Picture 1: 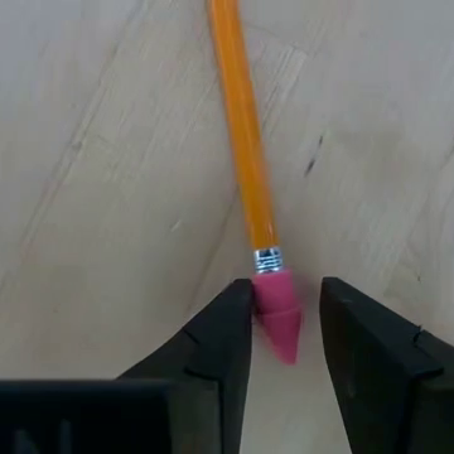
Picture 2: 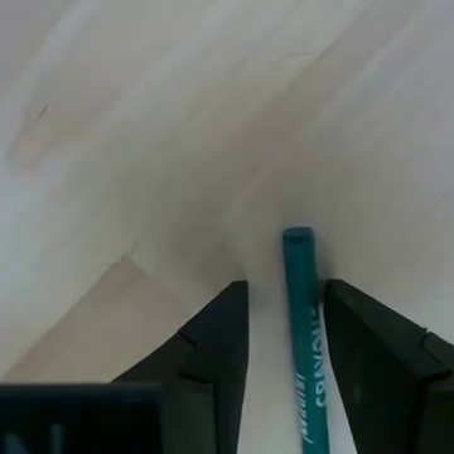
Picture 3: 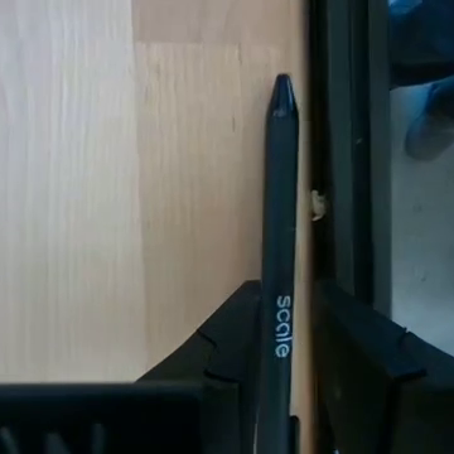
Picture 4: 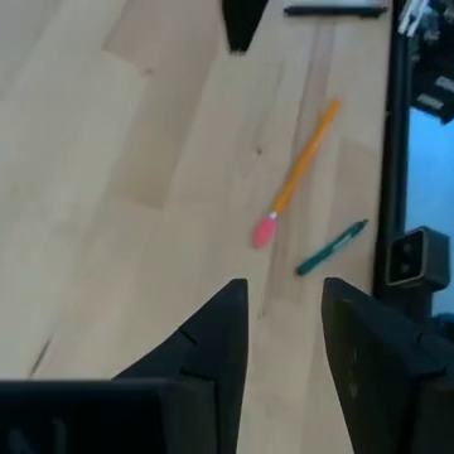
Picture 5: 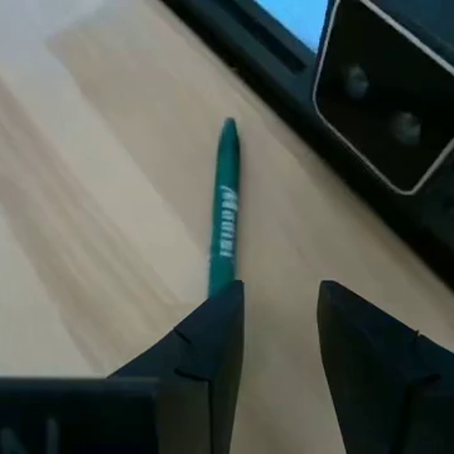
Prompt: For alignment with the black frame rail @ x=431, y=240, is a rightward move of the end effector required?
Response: Yes.

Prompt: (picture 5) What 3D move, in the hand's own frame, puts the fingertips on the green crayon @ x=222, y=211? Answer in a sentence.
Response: Go 1.8 cm to the left, 1.7 cm up and 2.7 cm forward.

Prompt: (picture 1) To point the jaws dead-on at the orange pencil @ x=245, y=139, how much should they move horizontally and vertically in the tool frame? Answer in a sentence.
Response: Shift it 1.0 cm to the left and 4.2 cm up.

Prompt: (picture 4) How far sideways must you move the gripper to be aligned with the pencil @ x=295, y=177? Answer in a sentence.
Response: My estimate is 3.4 cm to the right.

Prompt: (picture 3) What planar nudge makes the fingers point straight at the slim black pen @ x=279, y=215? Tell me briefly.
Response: 0.0 cm to the left and 1.9 cm up.

